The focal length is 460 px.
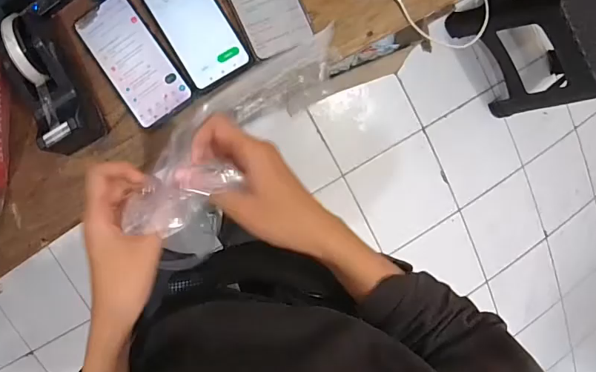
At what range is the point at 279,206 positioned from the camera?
1.120 feet

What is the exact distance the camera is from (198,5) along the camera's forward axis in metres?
0.494

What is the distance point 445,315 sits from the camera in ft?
1.251

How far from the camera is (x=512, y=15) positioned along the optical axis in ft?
4.370

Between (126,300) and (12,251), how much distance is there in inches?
11.60

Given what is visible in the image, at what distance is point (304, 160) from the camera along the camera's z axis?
4.430 feet

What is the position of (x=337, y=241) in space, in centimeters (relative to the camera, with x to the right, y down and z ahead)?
(3.2, 4.4, 35.9)

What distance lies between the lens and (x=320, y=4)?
20.62 inches

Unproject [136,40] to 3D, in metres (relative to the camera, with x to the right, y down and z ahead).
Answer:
(-0.184, -0.172, 0.489)

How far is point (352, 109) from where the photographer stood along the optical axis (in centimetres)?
138.6

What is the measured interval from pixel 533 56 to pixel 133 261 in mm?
1617

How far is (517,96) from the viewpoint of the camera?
130.8 cm

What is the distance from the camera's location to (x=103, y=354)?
32.2cm

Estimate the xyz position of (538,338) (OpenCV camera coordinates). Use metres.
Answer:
(1.078, 0.650, 1.735)
